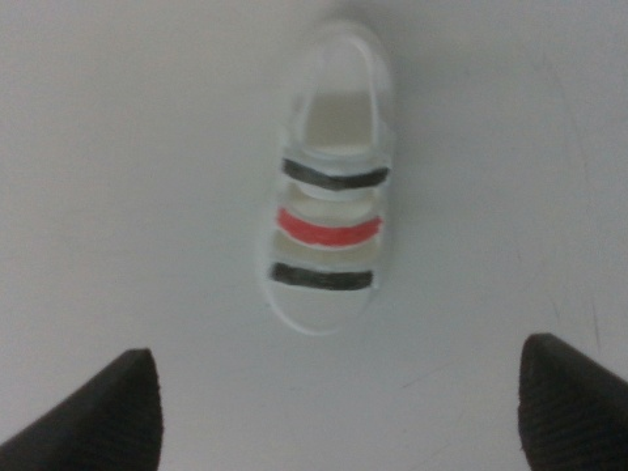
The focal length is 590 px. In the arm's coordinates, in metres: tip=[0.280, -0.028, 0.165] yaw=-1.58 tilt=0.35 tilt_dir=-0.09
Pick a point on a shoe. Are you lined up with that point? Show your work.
Shoe: at (329, 177)
Going straight down, the gripper lands at: (330, 296)
Gap right in the image ≈ 0.000 m
Gap up in the image ≈ 0.047 m
Image right, in the arm's axes = (cos(yaw), sin(yaw)) = (cos(-1.58), sin(-1.58)) = (-0.009, -1.000)
Image up, in the arm's axes = (-sin(yaw), cos(yaw)) = (1.000, -0.009)
Move = gap right × image right + gap up × image up = 0.000 × (-0.009, -1.000) + 0.047 × (1.000, -0.009) = (0.047, 0.000) m
New position = tip + move = (0.280, -0.028) + (0.047, 0.000) = (0.327, -0.028) m
Length of the move = √(0.047² + 0.000²) = 0.047 m
Lined up (within 0.02 m)? 0.047 ≥ 0.02, so no
